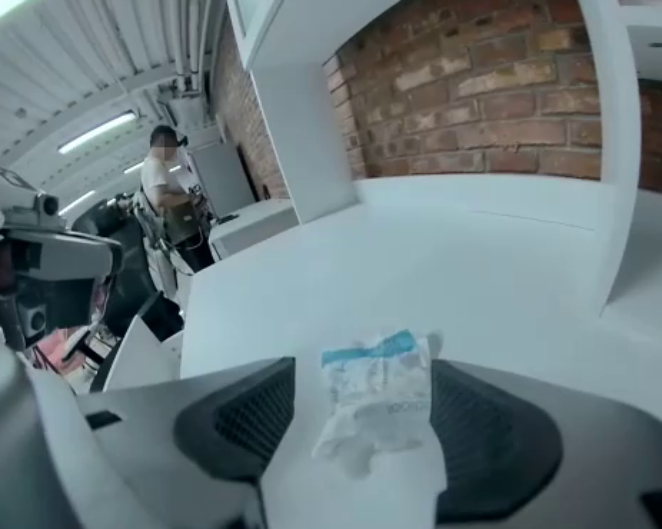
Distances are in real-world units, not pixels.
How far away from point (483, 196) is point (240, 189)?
2.619 meters

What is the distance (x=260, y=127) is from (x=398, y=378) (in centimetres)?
186.1

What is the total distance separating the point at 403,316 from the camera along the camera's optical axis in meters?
0.214

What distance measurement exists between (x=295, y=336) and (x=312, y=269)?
161mm

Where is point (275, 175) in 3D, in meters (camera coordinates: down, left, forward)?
(-0.732, 0.472, 1.688)

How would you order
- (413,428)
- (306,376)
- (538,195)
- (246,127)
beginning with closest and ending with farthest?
(413,428), (306,376), (538,195), (246,127)

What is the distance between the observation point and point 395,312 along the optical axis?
22.4 centimetres

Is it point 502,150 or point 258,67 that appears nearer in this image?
point 502,150

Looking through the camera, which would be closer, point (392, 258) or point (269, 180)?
point (392, 258)

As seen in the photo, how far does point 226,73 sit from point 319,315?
2640mm

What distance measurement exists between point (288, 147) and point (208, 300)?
0.480 m

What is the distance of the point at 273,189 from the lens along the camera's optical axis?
6.172 ft

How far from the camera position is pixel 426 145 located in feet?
1.610

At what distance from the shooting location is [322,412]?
152 mm

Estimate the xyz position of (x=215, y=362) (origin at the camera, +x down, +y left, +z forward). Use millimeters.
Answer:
(120, 144, 242)

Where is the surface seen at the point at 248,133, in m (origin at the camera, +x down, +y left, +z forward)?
(-1.251, 0.830, 1.844)

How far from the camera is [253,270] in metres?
0.465

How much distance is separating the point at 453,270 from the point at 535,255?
0.385 feet

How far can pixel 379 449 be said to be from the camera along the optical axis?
0.110 m

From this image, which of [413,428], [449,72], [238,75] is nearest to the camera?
[413,428]

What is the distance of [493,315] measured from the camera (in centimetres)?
16.9

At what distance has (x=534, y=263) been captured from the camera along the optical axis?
199mm

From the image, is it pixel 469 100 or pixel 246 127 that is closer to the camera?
pixel 469 100
